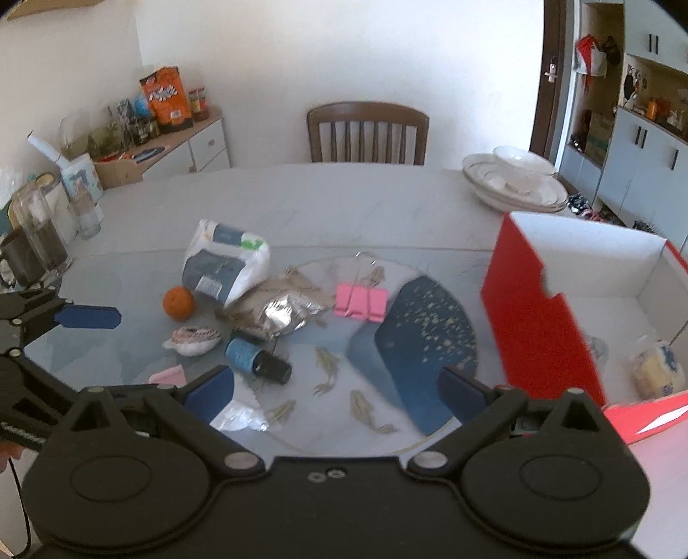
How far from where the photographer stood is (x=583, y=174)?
1925 millimetres

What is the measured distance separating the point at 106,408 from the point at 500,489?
0.303 feet

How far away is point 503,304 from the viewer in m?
0.265

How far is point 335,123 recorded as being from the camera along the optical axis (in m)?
1.051

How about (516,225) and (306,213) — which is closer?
(516,225)

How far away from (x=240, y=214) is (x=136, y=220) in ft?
0.740

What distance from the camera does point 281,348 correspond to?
11.22 inches

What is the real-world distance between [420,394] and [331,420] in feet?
0.247

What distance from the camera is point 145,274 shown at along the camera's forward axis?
376 millimetres

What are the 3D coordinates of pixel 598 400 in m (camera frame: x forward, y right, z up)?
(0.126, 0.142, -0.059)

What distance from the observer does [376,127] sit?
3.436 ft

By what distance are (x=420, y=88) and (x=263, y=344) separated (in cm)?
109.5

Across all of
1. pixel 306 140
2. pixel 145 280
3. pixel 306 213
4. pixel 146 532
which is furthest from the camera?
pixel 306 140

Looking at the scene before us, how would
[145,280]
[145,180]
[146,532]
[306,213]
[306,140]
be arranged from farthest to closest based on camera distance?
1. [306,140]
2. [145,180]
3. [306,213]
4. [145,280]
5. [146,532]

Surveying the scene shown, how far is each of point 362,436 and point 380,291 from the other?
13.6 centimetres

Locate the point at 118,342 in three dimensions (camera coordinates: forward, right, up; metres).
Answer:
(0.291, -0.247, -0.055)

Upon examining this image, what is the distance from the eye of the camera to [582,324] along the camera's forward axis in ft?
0.924

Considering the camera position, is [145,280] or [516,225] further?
[145,280]

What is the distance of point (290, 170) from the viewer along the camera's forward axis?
0.584 meters

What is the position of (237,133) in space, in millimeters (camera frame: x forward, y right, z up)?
(1114, -410, 634)

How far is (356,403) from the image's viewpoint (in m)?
0.243

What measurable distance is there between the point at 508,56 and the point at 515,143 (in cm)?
37.3

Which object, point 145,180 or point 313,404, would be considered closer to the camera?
point 313,404
